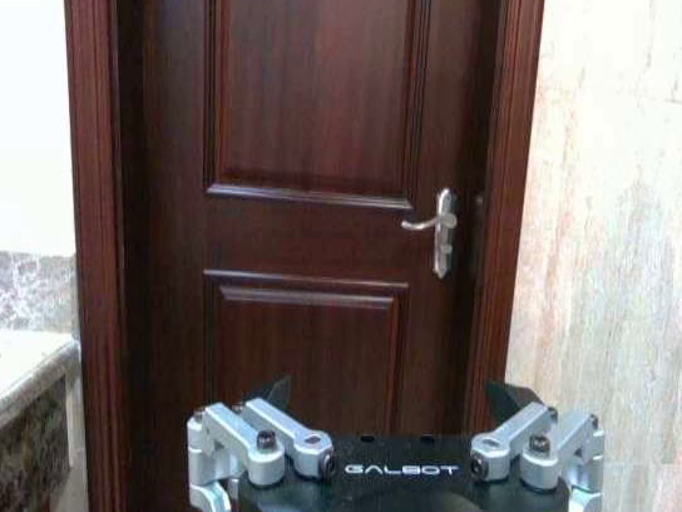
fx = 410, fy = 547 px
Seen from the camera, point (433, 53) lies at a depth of eighty-two centimetres.
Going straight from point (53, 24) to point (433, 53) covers sixty-eight centimetres.
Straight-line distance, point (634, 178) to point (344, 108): fifty-nine centimetres.
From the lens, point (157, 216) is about eighty-five centimetres away.
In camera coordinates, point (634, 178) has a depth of seventy-six centimetres.
